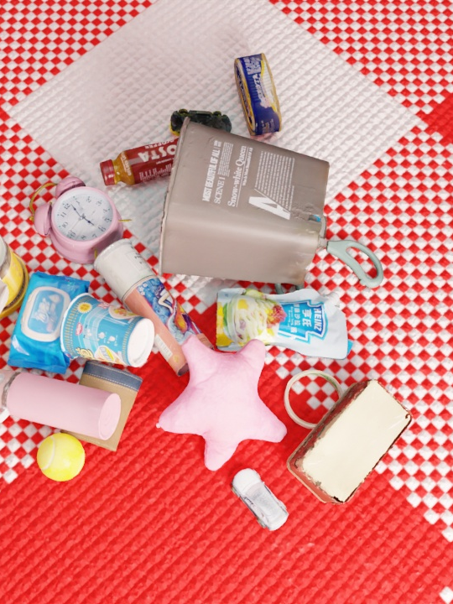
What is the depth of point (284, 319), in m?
1.111
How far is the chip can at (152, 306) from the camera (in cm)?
114.3
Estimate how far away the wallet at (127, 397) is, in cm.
110.9
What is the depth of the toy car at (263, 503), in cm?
105.3
